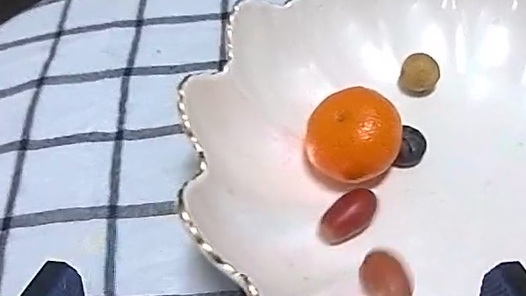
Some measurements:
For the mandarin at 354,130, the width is 4 cm.
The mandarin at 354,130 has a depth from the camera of 24 cm.
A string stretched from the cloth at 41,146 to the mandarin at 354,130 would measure 18 cm.
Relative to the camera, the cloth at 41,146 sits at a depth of 29 cm.
